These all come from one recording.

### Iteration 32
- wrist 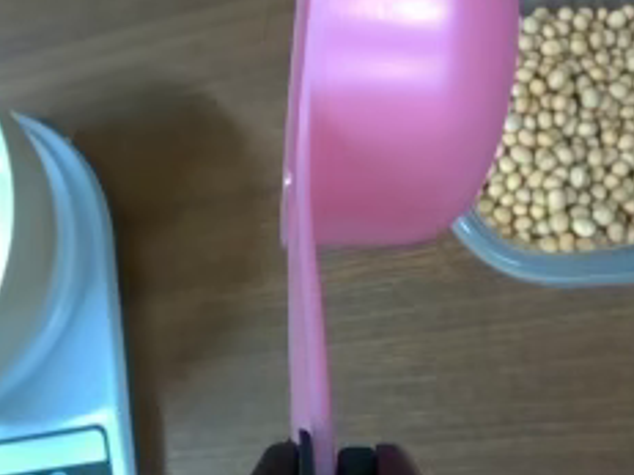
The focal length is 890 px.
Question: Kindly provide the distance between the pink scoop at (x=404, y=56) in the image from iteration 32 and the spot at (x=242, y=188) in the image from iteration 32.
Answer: They're about 30.4 centimeters apart.


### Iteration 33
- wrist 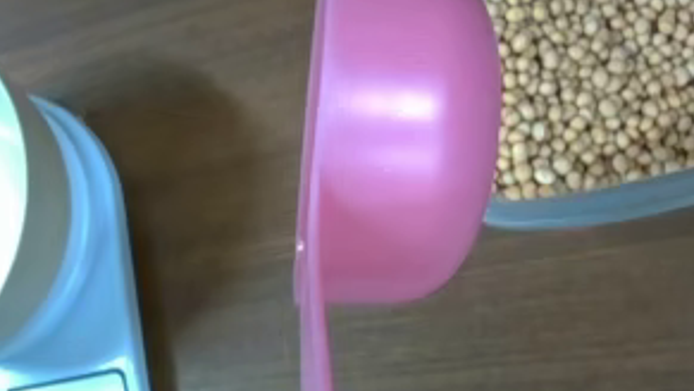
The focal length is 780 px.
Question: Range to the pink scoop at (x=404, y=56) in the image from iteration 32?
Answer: 11.8 centimeters.


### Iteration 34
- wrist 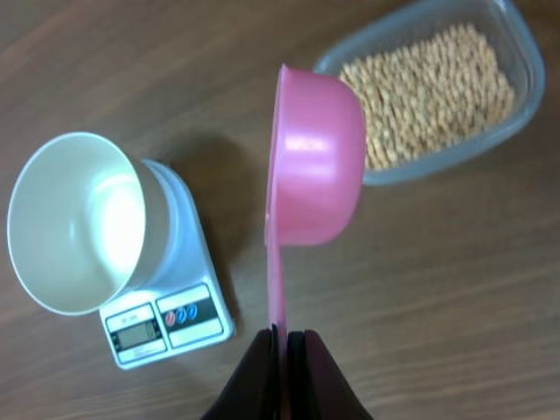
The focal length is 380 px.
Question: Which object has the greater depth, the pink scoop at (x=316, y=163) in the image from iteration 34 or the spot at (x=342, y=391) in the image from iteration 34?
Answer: That would be the pink scoop at (x=316, y=163) in the image from iteration 34.

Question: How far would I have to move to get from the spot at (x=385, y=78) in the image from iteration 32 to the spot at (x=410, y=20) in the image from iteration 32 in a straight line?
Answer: Looks like 0.8 centimeters.

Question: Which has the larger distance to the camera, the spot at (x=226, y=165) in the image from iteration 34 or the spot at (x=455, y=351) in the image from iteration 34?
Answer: It would be the spot at (x=226, y=165) in the image from iteration 34.

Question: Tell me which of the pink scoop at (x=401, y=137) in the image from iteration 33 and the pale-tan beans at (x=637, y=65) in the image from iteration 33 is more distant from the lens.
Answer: It's the pale-tan beans.

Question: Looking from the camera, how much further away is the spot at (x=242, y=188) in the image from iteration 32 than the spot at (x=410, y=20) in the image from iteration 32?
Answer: Approximately 30.1 centimeters.

